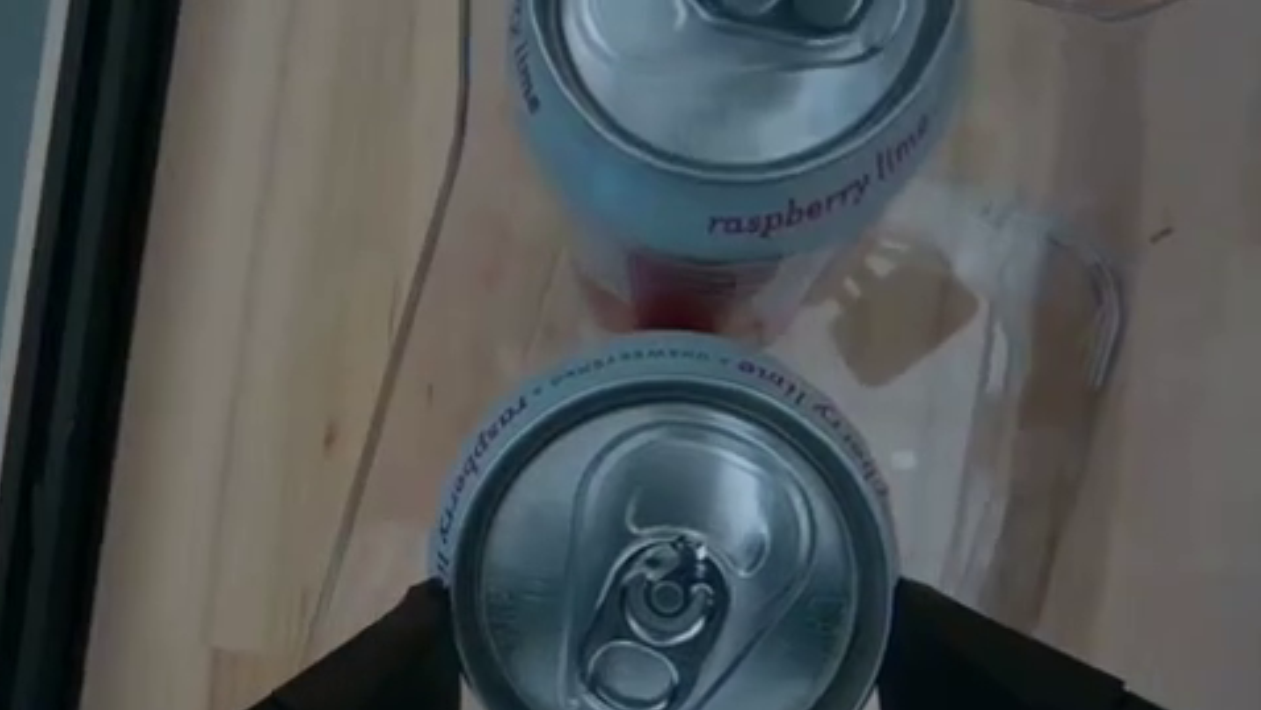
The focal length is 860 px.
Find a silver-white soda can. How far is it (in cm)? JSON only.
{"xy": [734, 114], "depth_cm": 10.7}
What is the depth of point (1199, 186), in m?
0.21
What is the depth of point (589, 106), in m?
0.11
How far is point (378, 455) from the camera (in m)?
0.23
